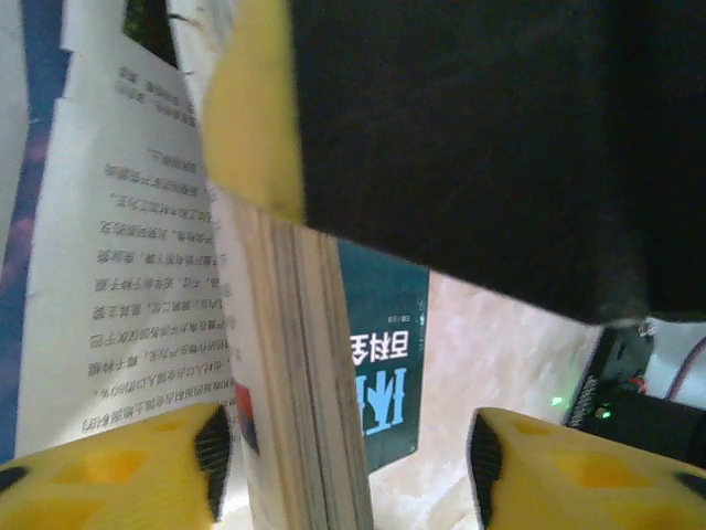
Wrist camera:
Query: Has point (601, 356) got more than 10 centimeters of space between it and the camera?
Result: Yes
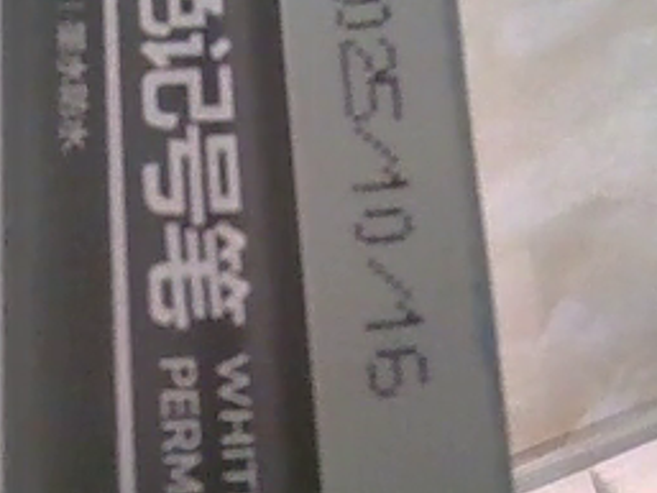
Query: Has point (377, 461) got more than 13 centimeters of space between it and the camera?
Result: No
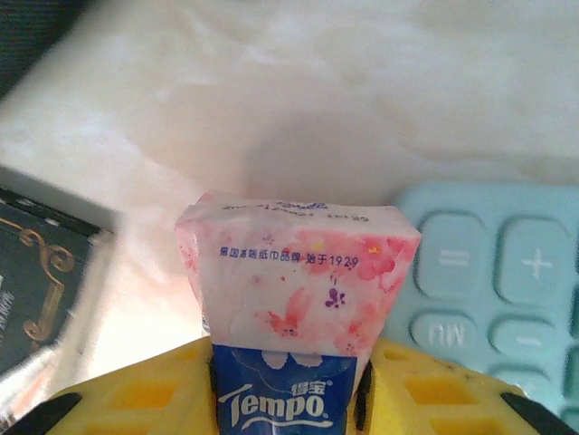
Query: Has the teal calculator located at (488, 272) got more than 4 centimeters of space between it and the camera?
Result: Yes
